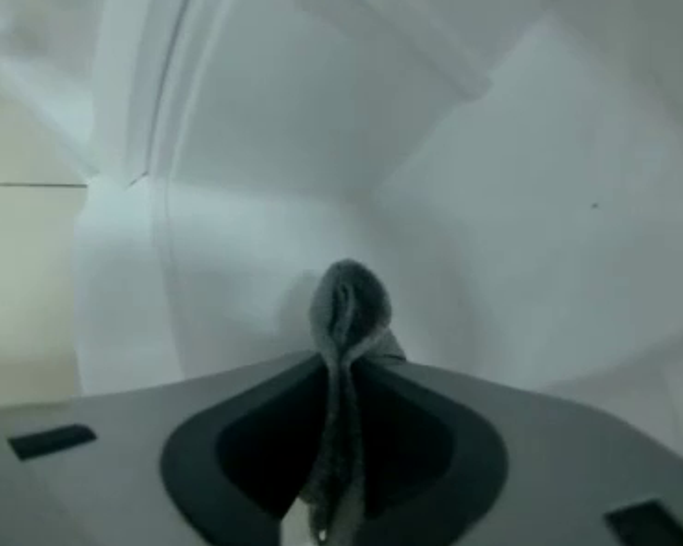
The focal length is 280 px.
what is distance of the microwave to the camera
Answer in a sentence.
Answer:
I can't see the microwave here.
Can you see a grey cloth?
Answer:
Yes.
